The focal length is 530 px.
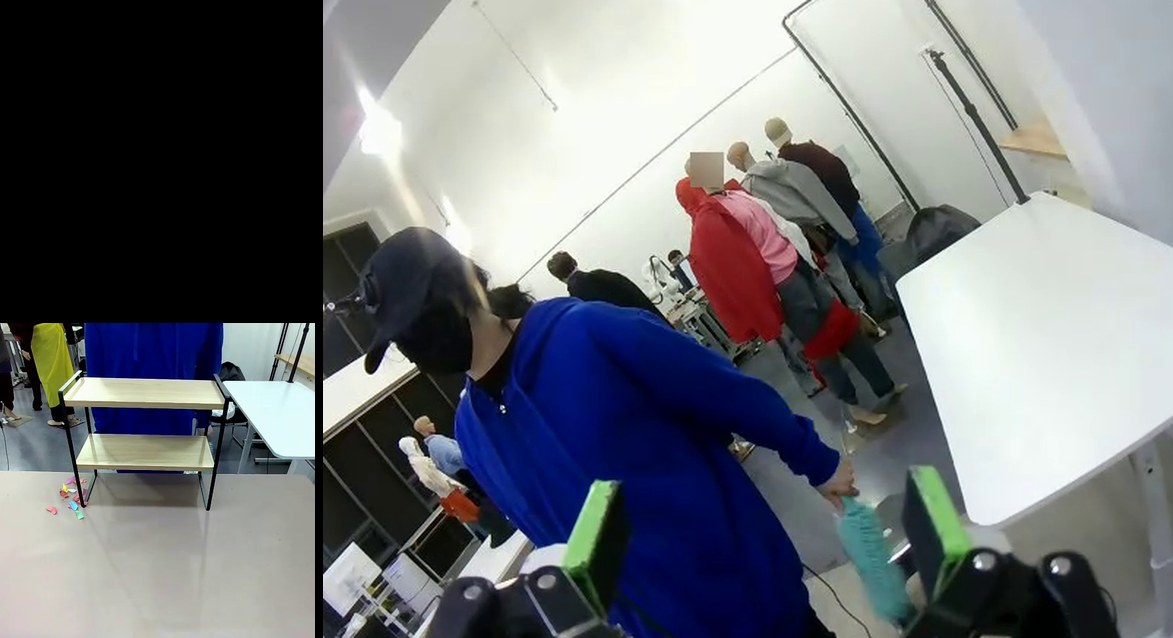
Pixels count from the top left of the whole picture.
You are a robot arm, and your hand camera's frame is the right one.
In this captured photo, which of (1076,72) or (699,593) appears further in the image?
(1076,72)

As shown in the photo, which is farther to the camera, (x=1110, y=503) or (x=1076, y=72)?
(x=1110, y=503)

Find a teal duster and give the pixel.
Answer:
(874, 556)

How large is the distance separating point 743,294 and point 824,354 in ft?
1.59

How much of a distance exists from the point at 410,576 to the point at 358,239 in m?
4.84

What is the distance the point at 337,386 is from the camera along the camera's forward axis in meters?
5.51

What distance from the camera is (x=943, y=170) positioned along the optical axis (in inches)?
137.97

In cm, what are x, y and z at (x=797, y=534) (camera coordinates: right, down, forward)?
(22.9, 98.4, 226.0)

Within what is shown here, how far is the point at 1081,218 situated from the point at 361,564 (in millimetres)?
6331

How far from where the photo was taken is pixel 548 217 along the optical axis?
5.90 m

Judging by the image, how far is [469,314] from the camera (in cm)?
73.8

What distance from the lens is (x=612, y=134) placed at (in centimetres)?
552.8

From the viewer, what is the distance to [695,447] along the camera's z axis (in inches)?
31.99

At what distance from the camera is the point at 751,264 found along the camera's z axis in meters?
2.40

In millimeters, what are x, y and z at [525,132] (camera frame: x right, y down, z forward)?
(-2562, -2173, 5461)

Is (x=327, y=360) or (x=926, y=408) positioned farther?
(x=327, y=360)

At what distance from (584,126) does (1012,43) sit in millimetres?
5179

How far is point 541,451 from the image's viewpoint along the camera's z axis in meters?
0.74
